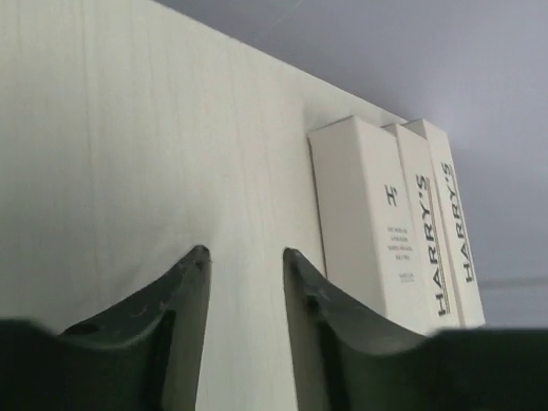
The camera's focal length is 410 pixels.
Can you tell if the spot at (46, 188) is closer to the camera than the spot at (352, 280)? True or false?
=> True.
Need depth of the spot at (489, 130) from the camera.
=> 442 mm.
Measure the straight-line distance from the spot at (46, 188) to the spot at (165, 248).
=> 45 mm.
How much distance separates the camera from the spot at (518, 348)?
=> 35 mm.
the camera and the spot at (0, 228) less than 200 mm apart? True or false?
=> True.
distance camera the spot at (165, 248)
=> 145 mm.
